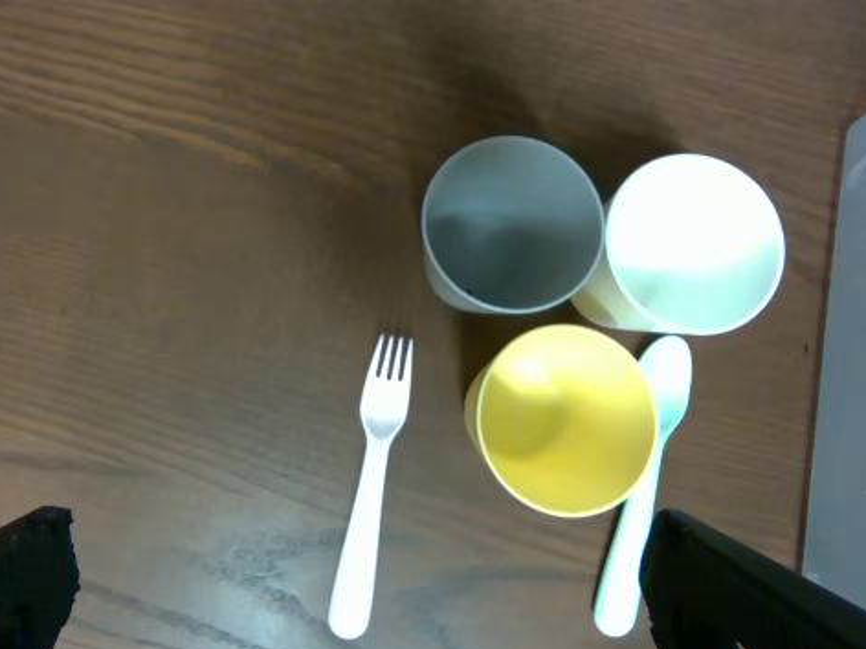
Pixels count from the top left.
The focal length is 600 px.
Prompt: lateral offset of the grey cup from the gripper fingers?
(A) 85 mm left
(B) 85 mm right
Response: B

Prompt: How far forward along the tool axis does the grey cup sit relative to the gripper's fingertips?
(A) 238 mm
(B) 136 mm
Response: A

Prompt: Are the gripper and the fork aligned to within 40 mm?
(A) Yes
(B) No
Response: B

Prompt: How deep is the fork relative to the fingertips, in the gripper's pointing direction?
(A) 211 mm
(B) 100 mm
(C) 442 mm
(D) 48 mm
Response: A

